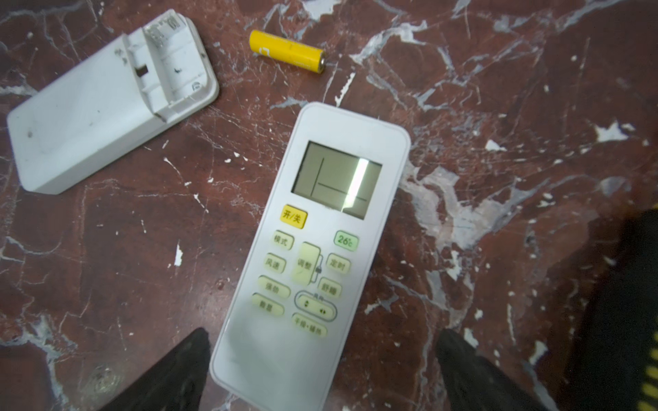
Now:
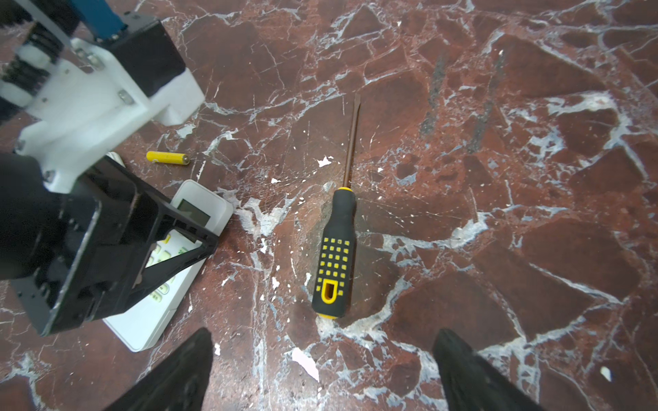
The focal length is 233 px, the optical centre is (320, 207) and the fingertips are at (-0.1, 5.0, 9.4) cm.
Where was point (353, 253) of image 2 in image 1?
out of view
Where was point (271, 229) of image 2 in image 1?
[474, 239]
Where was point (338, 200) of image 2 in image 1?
out of view
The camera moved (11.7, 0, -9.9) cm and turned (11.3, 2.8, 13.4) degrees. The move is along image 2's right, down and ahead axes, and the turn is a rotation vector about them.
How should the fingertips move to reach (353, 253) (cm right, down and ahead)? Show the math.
In image 1: out of view, so can't triangulate
Depth by eye ≈ 17.9 cm
Right of the camera ≈ 2.5 cm
Down from the camera ≈ 3.3 cm
From the fingertips = (right, down, depth) - fingertips = (2.5, 3.3, 17.9) - (-0.1, 5.0, 9.4) = (2.6, -1.7, 8.5) cm
Between the fingers? no
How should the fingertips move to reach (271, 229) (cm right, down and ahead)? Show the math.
In image 1: (474, 239)
Lens distortion: small
Without the rotation = (474, 239) rotated by (-11.3, -2.8, -13.4) degrees = (471, 249)
Parallax in x = 471 - 271 = 200 px
Pixels from centre = 471 - 320 = 151 px
Depth = (focal length · move right - pixels from centre · move ahead) / parallax = (233 · 11.7 - 151 · (-9.9)) / 200 = (2726.1 - (-1494.9)) / 200 = 4221 / 200 = 21.1 cm
Right of the camera = (x - centre x) · depth / focal length = (271 - 320) · 21.1 / 233 = -4.4 cm
Down from the camera = (y - centre y) · depth / focal length = (229 - 207) · 21.1 / 233 = 2.0 cm
From the fingertips = (right, down, depth) - fingertips = (-4.4, 2.0, 21.1) - (-0.1, 5.0, 9.4) = (-4.3, -3.0, 11.7) cm
Between the fingers? no
